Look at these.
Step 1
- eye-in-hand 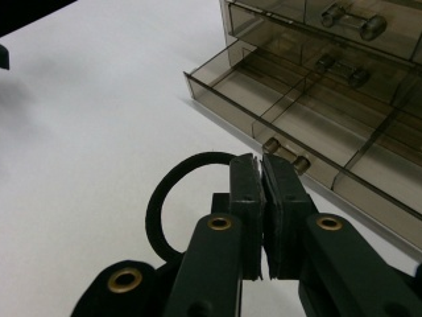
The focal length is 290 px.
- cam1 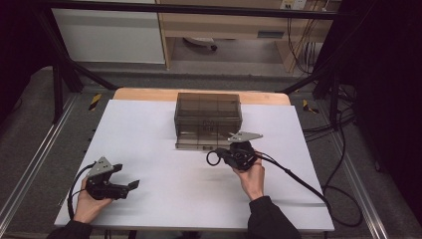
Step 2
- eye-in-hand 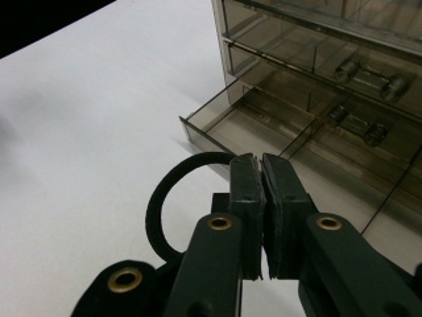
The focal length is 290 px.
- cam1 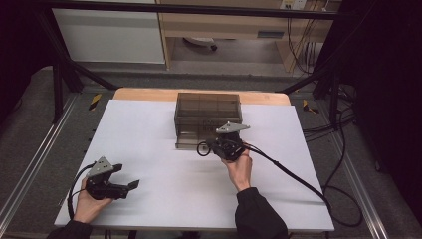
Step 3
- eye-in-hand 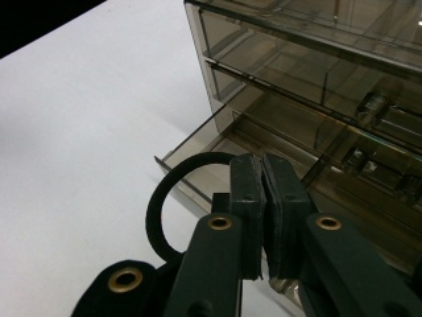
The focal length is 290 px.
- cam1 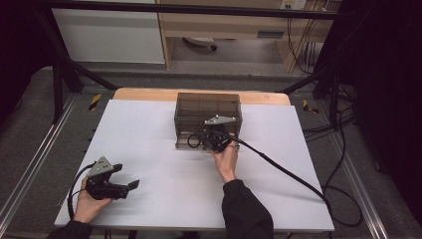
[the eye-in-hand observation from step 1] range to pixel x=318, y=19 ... 7.0 inches
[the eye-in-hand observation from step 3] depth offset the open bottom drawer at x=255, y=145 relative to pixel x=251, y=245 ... 5.3 inches
